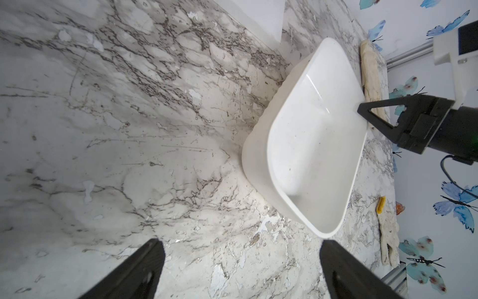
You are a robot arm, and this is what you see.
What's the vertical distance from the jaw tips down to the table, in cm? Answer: 9.3
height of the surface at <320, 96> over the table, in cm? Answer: 2.9
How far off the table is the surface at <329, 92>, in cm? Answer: 4.2
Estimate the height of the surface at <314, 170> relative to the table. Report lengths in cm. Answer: 2.4
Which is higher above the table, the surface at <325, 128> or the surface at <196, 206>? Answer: surface at <325, 128>
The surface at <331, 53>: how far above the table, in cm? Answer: 7.0
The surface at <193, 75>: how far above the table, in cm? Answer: 0.0
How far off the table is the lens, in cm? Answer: 17.4
